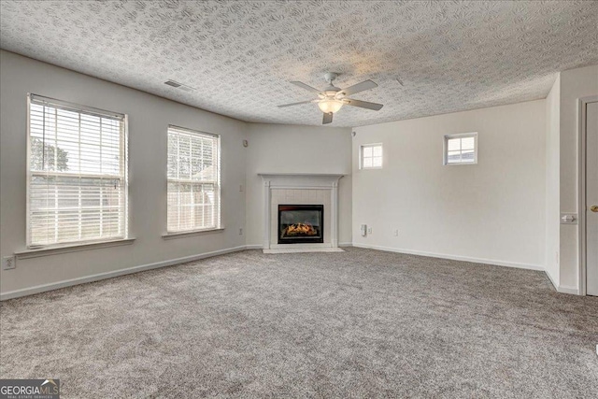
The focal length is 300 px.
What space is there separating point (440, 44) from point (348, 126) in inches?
140

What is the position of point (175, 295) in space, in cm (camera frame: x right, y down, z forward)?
(-136, 106, 331)

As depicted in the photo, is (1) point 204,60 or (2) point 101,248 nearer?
(1) point 204,60

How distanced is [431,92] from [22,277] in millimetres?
5459

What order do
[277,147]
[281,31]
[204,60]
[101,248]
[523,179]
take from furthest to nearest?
[277,147] → [523,179] → [101,248] → [204,60] → [281,31]

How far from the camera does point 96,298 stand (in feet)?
10.5

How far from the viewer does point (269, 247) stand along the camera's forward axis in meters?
6.08

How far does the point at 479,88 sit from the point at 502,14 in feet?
6.13

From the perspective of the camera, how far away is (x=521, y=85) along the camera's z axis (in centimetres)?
394

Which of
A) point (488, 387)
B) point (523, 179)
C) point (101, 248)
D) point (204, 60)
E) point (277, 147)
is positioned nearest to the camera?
point (488, 387)

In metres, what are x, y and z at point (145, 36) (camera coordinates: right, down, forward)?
(-1.43, -1.51, 2.81)

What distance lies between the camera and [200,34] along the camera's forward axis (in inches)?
108

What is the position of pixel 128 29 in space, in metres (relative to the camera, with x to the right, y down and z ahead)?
(-1.52, -1.51, 2.69)

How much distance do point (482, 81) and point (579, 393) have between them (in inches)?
135

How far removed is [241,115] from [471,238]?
458cm

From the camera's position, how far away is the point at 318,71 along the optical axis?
354 centimetres

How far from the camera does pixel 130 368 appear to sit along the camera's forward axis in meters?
1.91

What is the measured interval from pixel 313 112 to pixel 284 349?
160 inches

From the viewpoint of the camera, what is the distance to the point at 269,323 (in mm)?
2598

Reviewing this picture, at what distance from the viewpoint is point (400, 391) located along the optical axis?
1.71m

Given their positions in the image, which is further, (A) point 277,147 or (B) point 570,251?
(A) point 277,147

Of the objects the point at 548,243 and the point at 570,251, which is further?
the point at 548,243

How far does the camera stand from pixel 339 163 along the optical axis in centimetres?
649
